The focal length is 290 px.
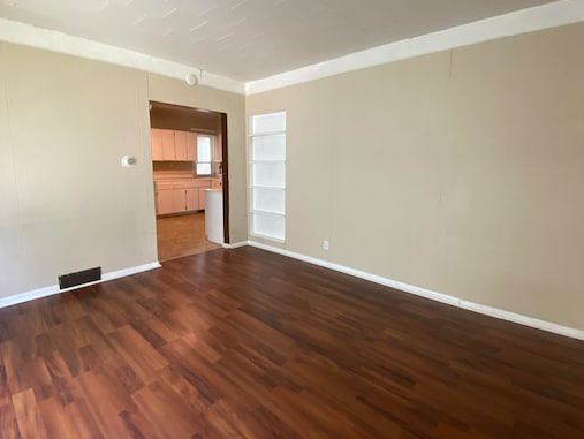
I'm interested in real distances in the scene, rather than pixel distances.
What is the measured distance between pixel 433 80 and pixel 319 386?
9.60 ft

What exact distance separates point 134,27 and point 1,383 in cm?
303

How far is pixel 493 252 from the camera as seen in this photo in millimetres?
2889

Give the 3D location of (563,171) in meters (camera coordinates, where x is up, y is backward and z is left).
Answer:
(0.40, -2.53, -2.13)

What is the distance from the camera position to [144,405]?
169cm

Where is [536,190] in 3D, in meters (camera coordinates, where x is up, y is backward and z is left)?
(0.26, -2.64, -2.01)

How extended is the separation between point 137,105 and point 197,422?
132 inches

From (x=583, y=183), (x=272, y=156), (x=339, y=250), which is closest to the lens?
(x=583, y=183)

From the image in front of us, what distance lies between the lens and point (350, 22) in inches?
102

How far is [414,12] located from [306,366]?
2945 millimetres

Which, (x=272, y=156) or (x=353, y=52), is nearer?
(x=353, y=52)

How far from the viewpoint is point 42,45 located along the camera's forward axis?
2548 mm

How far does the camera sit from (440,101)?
297 centimetres

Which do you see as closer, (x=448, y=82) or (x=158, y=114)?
(x=448, y=82)

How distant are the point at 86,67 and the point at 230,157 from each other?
2.21 metres

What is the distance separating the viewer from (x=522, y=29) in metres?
2.52

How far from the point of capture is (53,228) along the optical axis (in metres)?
2.86

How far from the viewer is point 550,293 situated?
2.70m

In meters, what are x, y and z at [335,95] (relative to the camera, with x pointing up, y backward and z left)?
(1.59, -3.65, -0.53)

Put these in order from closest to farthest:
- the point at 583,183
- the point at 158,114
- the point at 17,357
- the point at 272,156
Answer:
the point at 17,357, the point at 583,183, the point at 272,156, the point at 158,114

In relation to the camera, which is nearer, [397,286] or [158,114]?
[397,286]

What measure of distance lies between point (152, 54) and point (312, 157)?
2413 millimetres

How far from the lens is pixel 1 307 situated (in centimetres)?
262
